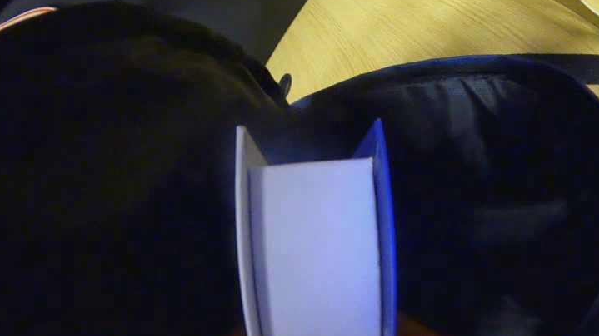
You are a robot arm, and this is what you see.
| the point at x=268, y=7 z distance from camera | 0.394 metres. |
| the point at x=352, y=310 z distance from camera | 0.055 metres. |
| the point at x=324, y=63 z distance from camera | 0.347 metres. |
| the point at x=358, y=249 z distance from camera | 0.060 metres. |
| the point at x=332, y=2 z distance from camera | 0.339 metres. |
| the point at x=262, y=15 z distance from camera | 0.408 metres. |
